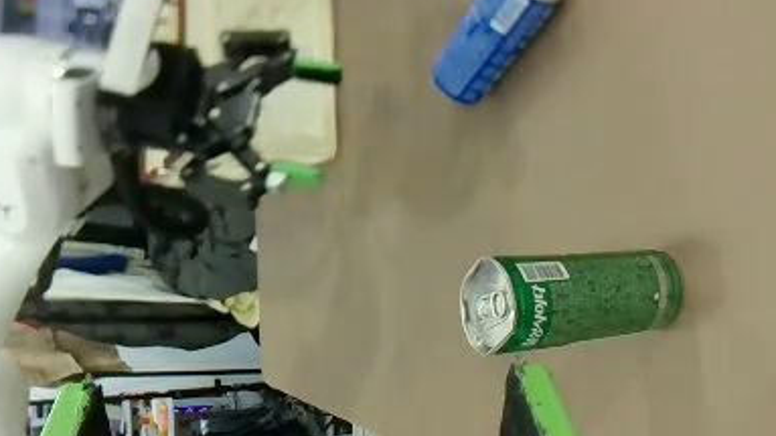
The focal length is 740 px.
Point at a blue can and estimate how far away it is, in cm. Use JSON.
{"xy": [511, 9], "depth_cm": 50.0}
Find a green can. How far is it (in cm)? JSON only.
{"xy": [519, 303], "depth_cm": 35.1}
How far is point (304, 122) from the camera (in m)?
0.916
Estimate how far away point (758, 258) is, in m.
0.336
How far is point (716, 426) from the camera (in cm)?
35.1
